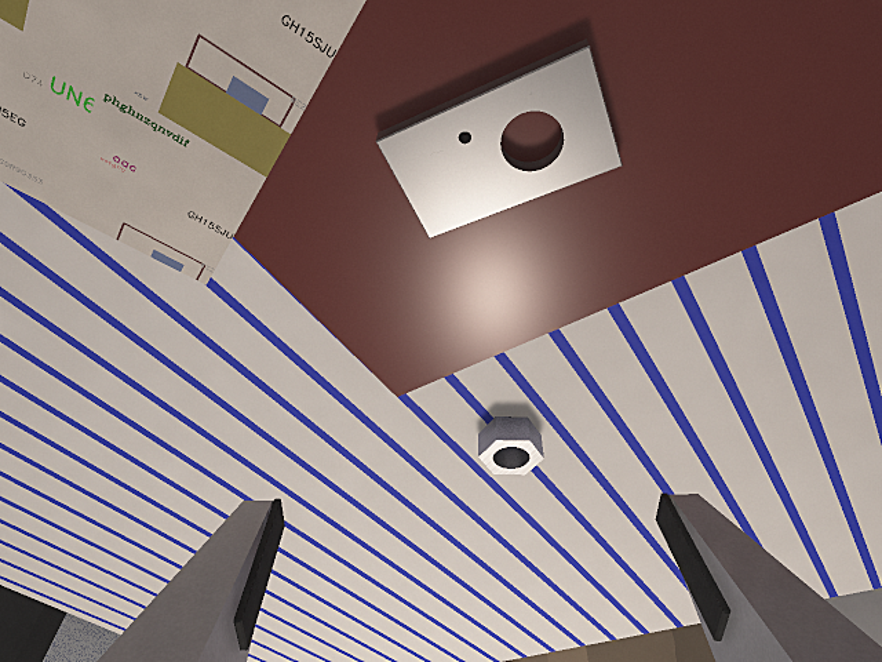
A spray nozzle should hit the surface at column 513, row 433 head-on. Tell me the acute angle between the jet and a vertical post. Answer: around 88°
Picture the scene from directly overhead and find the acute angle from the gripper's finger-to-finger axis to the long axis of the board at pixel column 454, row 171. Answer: around 25°
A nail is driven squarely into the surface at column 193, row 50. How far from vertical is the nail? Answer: around 0°
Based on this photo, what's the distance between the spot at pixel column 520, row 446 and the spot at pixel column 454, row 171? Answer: around 16.4cm
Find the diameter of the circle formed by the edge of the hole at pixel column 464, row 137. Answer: around 0.5cm
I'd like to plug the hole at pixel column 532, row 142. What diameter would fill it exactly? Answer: around 2.3cm
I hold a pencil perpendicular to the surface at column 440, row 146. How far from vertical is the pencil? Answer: around 0°
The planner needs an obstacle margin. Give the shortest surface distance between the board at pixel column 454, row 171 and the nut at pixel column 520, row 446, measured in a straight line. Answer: around 12.9cm
